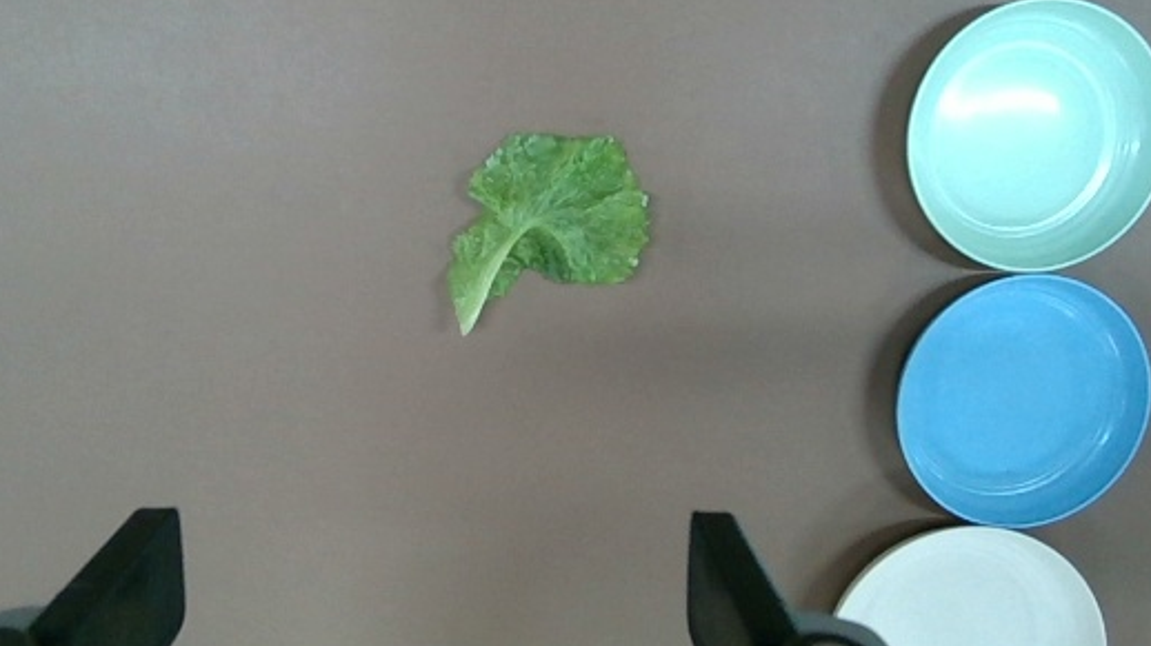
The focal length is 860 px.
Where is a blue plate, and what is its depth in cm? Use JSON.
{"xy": [1027, 382], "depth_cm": 66.3}
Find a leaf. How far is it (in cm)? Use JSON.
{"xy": [563, 216], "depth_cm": 62.1}
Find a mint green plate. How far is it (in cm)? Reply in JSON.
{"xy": [1043, 109], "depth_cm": 63.4}
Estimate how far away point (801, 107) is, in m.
0.64
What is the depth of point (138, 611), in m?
0.13
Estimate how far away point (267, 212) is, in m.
0.63
